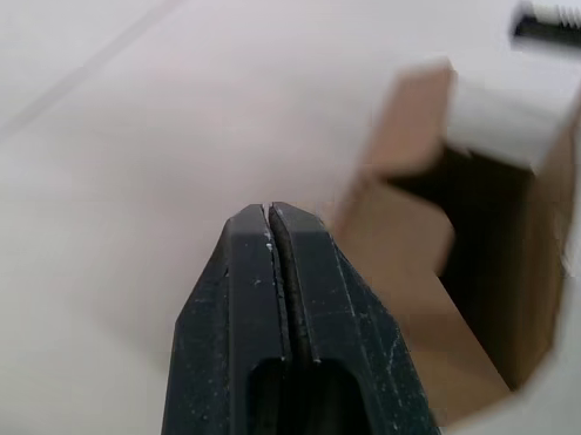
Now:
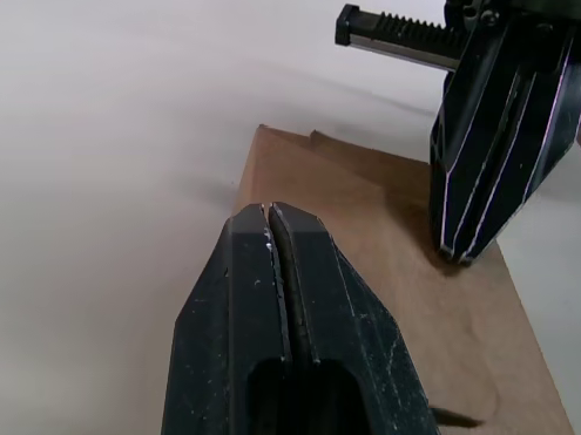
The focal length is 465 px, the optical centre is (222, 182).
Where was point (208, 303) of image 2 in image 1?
on the gripper
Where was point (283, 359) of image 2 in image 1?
on the gripper
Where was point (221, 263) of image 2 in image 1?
on the gripper
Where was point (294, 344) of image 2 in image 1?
on the gripper
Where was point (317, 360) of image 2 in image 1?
on the gripper
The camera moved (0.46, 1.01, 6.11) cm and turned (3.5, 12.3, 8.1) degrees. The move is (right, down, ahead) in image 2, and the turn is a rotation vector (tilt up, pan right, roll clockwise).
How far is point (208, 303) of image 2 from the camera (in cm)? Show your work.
In image 1: it moves with the camera, so can't triangulate
Estimated depth ~ 6.7 cm
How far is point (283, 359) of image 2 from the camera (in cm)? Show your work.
In image 1: it moves with the camera, so can't triangulate
Estimated depth ~ 5.8 cm
